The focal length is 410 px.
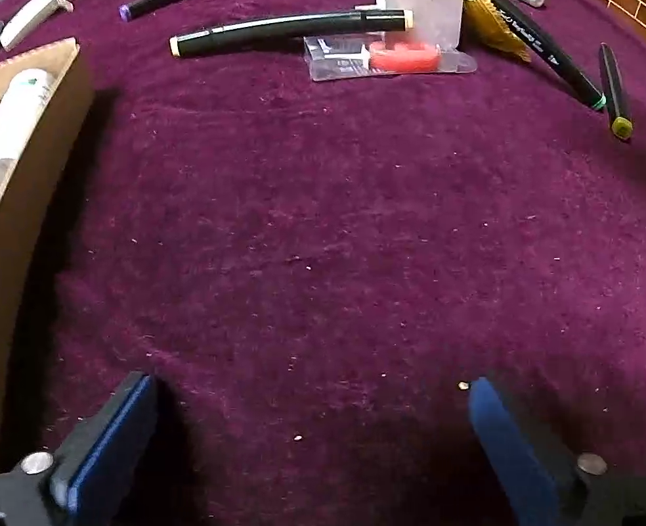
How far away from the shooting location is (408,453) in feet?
0.38

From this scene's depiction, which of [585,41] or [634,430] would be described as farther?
[585,41]

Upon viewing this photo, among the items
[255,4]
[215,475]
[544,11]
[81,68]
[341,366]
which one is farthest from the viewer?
[544,11]

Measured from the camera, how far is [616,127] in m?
0.20

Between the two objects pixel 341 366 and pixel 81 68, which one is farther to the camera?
pixel 81 68

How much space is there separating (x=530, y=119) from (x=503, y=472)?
19.8 centimetres

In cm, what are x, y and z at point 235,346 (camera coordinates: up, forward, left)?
(-2.9, 13.4, 3.0)

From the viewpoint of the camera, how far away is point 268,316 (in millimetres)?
140

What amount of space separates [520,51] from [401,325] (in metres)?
0.22

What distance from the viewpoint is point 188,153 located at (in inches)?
7.21

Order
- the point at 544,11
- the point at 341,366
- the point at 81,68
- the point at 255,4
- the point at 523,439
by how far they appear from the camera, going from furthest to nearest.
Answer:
1. the point at 544,11
2. the point at 255,4
3. the point at 81,68
4. the point at 341,366
5. the point at 523,439

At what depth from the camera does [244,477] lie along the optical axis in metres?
0.11

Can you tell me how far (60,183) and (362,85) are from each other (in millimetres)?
174

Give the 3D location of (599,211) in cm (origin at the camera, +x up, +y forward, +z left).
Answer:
(2.7, 17.2, -14.2)

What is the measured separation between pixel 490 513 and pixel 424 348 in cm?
6.2

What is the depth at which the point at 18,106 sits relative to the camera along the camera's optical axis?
0.16 metres

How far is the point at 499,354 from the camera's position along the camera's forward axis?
133mm

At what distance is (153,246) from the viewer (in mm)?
154

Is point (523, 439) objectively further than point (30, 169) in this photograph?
No

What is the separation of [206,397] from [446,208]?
0.399 ft

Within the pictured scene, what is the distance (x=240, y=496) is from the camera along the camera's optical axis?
107 mm

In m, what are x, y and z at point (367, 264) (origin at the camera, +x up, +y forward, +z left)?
(-0.001, 0.152, -0.017)

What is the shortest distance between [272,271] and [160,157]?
0.288ft
